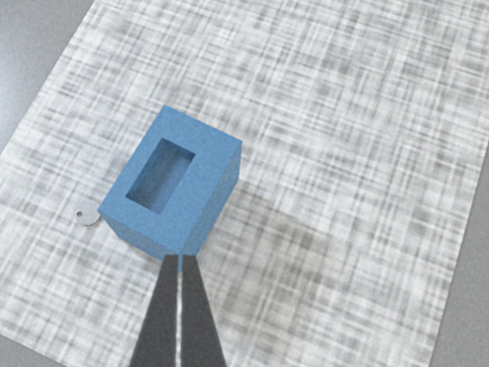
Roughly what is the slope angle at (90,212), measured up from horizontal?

0°

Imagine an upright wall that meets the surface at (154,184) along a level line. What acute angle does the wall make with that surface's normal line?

0°

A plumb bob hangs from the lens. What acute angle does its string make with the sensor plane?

70°

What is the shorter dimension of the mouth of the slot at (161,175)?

23 mm

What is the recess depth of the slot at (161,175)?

11 mm

